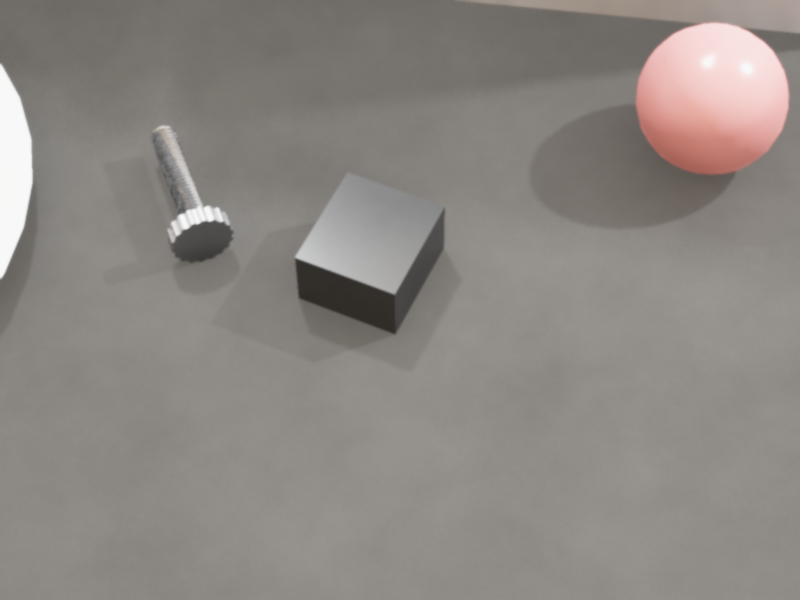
- Say the depth of the spot at pixel 283,243.
- The estimated depth of the spot at pixel 283,243 from the camera is 28 inches.
- So how far is the bolt at 193,220 from the block at 370,252?
- Taking depth into account, the bolt at 193,220 and the block at 370,252 are 3 inches apart.
- Straight-line distance, the spot at pixel 283,243 to the ball at 712,99?
- The spot at pixel 283,243 and the ball at 712,99 are 7 inches apart.
- Tell me the distance from the camera to the bolt at 193,220.
- The bolt at 193,220 appears at a camera distance of 27 inches.
- Measure how far the spot at pixel 14,237 and the spot at pixel 221,216 are from each other.
- As the crow flies, the spot at pixel 14,237 to the spot at pixel 221,216 is 3 inches.
